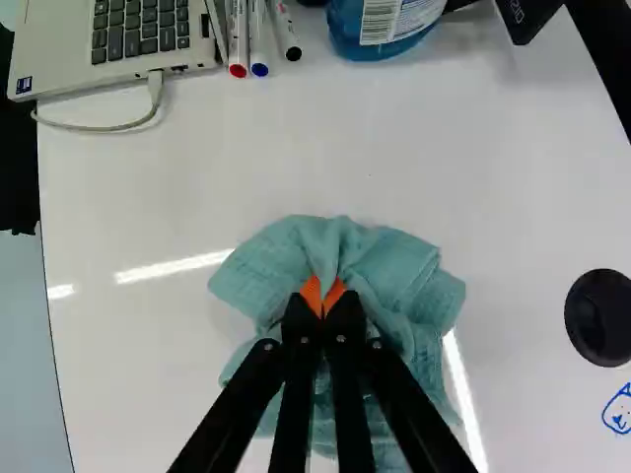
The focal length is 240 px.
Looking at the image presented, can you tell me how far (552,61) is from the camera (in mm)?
244

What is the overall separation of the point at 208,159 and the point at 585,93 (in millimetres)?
399

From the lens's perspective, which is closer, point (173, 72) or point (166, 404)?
point (166, 404)

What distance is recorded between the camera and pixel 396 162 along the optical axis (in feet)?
0.75

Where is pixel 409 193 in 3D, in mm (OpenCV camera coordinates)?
(81, -49, 226)

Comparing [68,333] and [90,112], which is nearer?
[68,333]

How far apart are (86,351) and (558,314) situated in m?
0.43

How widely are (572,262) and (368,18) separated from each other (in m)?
0.29

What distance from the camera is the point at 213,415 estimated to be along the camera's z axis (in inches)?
3.65

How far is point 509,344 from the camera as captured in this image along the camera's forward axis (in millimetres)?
207

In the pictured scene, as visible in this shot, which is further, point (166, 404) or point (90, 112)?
point (90, 112)

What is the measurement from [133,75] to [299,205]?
212 millimetres

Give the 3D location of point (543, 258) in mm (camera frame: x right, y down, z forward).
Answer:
(205, 13, 217)

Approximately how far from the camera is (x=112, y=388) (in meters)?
0.20

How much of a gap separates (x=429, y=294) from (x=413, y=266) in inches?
1.23

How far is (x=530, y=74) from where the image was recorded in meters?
0.24

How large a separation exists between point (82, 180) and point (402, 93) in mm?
329

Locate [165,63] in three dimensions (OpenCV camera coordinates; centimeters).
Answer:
(-15.6, -17.9, 22.9)

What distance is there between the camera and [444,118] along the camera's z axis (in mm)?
235

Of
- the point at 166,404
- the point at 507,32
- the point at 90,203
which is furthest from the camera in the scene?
the point at 507,32

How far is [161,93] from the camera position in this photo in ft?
0.75

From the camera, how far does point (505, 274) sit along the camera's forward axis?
21.6cm

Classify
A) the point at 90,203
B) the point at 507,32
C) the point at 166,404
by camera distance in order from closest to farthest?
the point at 166,404
the point at 90,203
the point at 507,32
